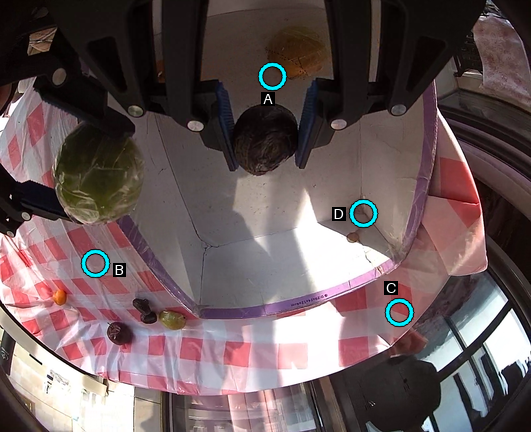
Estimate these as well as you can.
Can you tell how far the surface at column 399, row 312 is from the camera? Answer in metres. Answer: 0.241
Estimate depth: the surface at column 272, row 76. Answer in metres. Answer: 0.185
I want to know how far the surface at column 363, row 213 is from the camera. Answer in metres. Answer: 0.275
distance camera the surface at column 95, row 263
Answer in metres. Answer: 0.273
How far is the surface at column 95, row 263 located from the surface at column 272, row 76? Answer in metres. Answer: 0.411
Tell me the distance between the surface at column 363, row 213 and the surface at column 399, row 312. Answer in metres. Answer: 0.169
